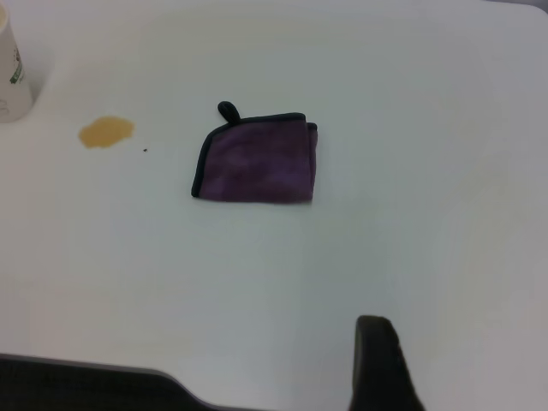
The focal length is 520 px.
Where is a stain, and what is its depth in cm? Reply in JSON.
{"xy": [107, 130], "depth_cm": 61.1}
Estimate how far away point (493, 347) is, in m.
0.479
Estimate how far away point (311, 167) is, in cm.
57.1
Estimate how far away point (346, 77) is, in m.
0.664
